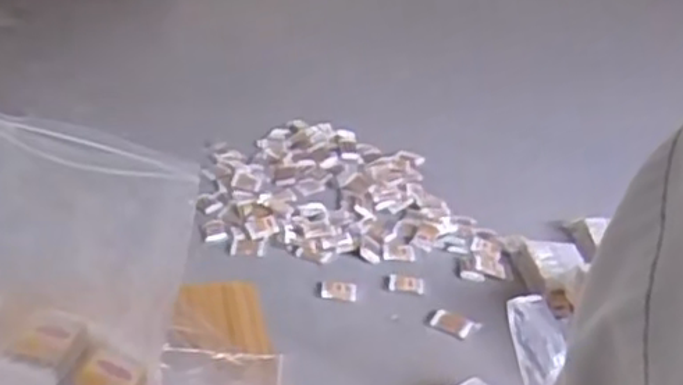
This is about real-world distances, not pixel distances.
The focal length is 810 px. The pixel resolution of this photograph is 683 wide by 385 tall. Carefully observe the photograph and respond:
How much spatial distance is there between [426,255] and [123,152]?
153.7cm

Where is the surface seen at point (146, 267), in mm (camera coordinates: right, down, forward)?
(-138, 53, 566)

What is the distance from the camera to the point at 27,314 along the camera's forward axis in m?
0.62

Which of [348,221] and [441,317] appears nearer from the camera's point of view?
[441,317]

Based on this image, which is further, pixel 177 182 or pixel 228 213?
pixel 228 213

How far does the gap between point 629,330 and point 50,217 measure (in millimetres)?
450

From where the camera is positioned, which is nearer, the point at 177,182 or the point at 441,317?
the point at 177,182

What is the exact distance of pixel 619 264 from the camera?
23.5 centimetres

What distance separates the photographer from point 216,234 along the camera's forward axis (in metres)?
2.06

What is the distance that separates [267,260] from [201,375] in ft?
4.17

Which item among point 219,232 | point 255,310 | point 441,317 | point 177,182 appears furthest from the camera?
point 219,232

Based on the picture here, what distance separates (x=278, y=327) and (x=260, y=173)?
82.1 cm

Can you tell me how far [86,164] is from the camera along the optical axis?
54.2 centimetres

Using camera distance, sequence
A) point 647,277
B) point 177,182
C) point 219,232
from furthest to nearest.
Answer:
point 219,232
point 177,182
point 647,277

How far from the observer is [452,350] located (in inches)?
66.42

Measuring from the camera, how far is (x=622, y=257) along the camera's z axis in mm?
236

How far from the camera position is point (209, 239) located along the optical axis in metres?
2.04

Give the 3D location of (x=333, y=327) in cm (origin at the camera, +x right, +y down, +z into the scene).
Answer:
(-1.8, 28.8, 171.7)

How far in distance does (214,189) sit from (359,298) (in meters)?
0.66

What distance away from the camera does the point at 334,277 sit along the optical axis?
1.93 metres

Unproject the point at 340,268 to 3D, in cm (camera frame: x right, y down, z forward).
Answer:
(-0.4, 18.7, 197.0)

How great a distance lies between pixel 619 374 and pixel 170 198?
1.221 feet

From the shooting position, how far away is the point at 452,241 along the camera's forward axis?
2.11 m
